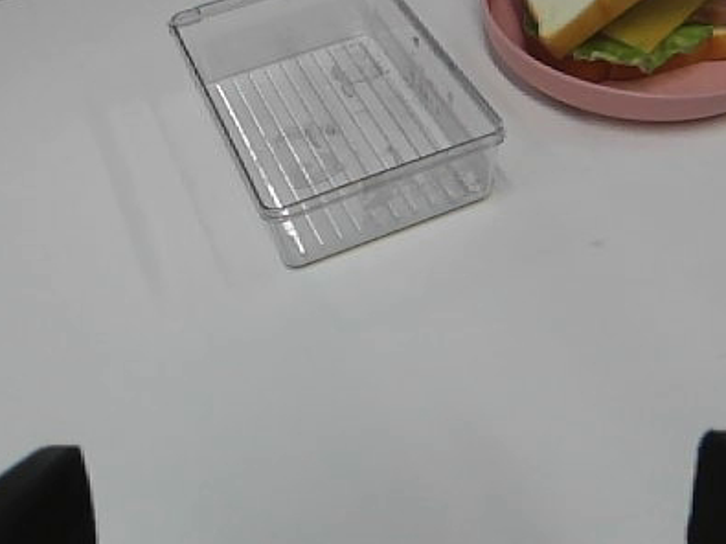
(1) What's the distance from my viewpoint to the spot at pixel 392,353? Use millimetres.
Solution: roughly 438mm
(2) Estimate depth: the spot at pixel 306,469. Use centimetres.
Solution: roughly 40.2cm
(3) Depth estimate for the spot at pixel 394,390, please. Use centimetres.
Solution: roughly 42.4cm
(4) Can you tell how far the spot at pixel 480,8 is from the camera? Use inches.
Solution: roughly 22.6in
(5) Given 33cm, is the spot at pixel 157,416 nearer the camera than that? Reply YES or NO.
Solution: NO
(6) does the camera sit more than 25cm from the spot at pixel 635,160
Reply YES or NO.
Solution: YES
